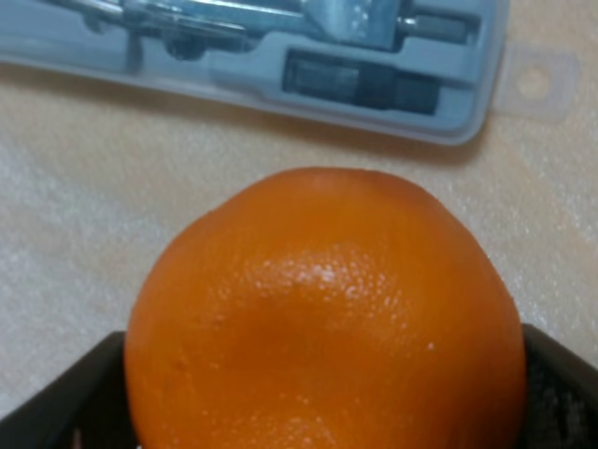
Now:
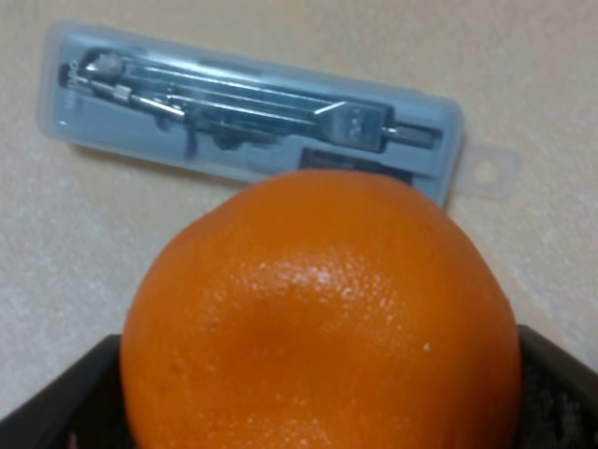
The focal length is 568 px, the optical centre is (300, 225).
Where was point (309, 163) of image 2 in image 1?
[297, 71]
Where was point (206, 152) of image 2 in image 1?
[155, 63]
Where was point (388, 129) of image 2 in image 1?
[404, 20]
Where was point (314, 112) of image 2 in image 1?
[302, 1]
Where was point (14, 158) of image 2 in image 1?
out of view
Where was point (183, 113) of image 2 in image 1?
[122, 9]
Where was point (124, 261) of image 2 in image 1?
[55, 223]
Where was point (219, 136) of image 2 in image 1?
[171, 37]
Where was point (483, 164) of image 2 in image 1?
[530, 73]
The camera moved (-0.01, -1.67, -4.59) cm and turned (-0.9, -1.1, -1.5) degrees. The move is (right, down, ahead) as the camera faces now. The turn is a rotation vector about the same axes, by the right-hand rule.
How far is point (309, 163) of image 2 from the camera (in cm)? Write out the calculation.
Match in image 1: (297, 71)
Lens distortion: small
With the camera's turn undone = (297, 71) rotated by (0.9, 1.1, 1.5) degrees = (312, 61)
Parallax in y = 61 - 163 = -102 px
Pixels from centre = 61 - 225 = -164 px
Depth = (focal length × move down - pixels from centre × move ahead) / parallax = (568 × (-1.67) - (-164) × (-4.59)) / (-102) = (-948.56 - 752.76) / (-102) = -1701.32 / (-102) = 16.7 cm
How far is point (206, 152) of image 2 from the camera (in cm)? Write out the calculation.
Match in image 1: (155, 63)
Lens distortion: small
With the camera's turn undone = (155, 63) rotated by (0.9, 1.1, 1.5) degrees = (170, 50)
Parallax in y = 50 - 152 = -102 px
Pixels from centre = 50 - 225 = -175 px
Depth = (focal length × move down - pixels from centre × move ahead) / parallax = (568 × (-1.67) - (-175) × (-4.59)) / (-102) = (-948.56 - 803.25) / (-102) = -1751.81 / (-102) = 17.2 cm
